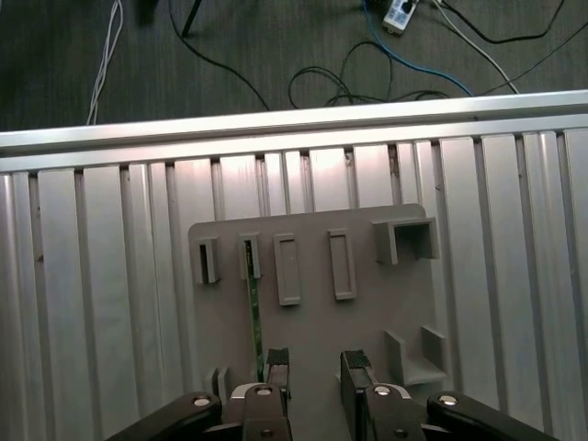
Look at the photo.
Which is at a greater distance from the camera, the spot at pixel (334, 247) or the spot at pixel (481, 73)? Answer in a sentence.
Of the spot at pixel (334, 247) and the spot at pixel (481, 73), the camera is farther from the spot at pixel (481, 73).
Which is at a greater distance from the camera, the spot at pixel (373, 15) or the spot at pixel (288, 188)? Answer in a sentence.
Of the spot at pixel (373, 15) and the spot at pixel (288, 188), the camera is farther from the spot at pixel (373, 15).
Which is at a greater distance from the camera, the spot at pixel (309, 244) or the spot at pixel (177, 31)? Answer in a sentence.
Of the spot at pixel (309, 244) and the spot at pixel (177, 31), the camera is farther from the spot at pixel (177, 31).
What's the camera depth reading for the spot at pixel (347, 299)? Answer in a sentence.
In this image, the depth of the spot at pixel (347, 299) is roughly 0.314 m.
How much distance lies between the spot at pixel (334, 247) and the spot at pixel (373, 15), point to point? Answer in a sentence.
The spot at pixel (334, 247) and the spot at pixel (373, 15) are 1.169 m apart.
